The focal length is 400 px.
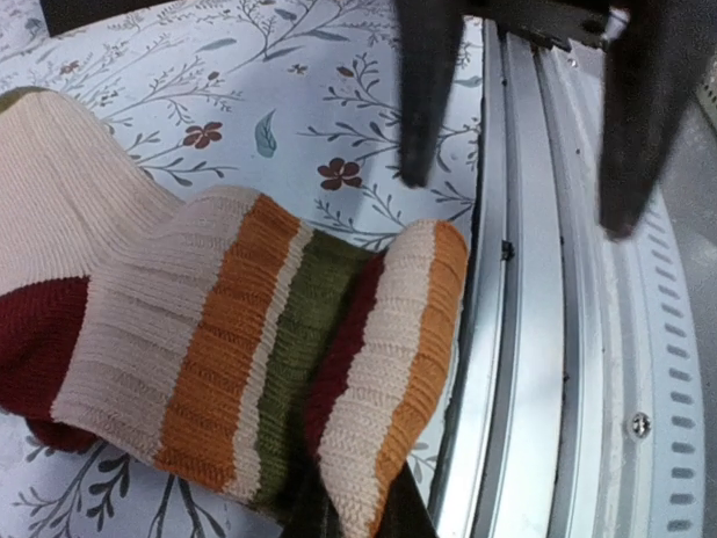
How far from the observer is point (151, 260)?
3.96 inches

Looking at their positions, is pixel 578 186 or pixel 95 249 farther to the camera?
pixel 578 186

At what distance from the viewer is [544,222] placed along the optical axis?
164mm

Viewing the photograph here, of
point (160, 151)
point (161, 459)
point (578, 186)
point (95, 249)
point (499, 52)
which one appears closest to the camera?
point (161, 459)

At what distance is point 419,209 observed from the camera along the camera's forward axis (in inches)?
6.04

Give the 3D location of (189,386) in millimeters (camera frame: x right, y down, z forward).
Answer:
(-39, 27, 83)

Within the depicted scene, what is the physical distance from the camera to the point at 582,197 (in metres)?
0.177

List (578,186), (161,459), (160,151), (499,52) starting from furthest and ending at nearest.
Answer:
(499,52) → (578,186) → (160,151) → (161,459)

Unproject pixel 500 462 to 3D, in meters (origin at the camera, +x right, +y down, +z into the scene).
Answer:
(0.045, 0.061, 0.109)

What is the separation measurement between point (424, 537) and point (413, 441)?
0.084 feet

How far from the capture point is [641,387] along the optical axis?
0.127 metres

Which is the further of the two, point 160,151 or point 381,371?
point 160,151

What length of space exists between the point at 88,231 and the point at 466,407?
0.140 meters

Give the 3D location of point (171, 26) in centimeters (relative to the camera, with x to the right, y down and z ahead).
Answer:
(-12.1, -15.7, 20.3)

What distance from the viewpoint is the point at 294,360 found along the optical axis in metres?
0.098

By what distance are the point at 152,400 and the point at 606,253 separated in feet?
0.606

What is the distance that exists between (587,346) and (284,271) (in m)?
0.116

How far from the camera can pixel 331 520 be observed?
6.7 centimetres

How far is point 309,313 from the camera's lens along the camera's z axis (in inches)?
4.14

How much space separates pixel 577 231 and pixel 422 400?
0.419 feet

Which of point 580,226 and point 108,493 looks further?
point 580,226

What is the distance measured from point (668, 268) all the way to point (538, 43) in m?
0.220

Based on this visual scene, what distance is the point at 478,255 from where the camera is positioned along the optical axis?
0.148m
